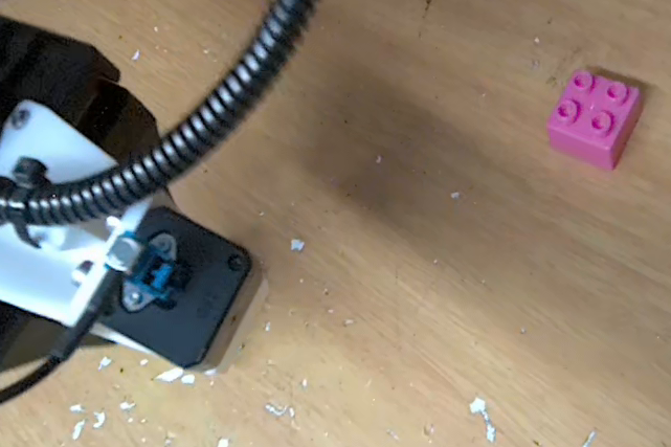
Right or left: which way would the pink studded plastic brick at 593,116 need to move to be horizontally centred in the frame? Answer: left
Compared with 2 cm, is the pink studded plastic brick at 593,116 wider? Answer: yes
